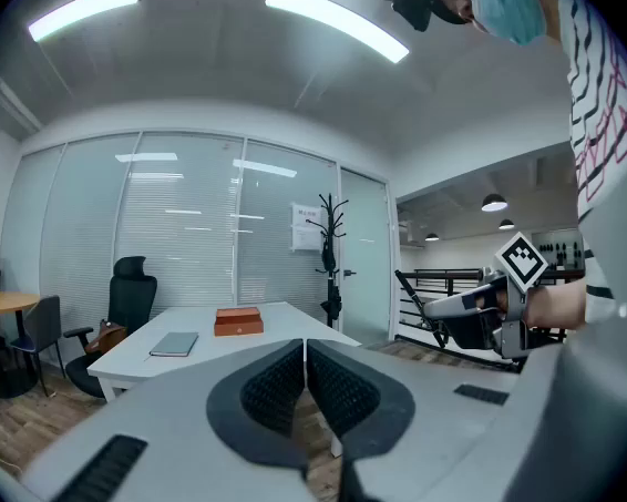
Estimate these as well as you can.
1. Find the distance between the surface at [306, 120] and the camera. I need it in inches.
~75 in
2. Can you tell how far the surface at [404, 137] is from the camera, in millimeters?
~2405 mm
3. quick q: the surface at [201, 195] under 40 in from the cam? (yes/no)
no
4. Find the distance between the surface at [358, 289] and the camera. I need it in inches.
~80 in
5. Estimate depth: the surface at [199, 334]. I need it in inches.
~26 in
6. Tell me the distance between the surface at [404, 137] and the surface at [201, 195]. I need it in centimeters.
~316 cm
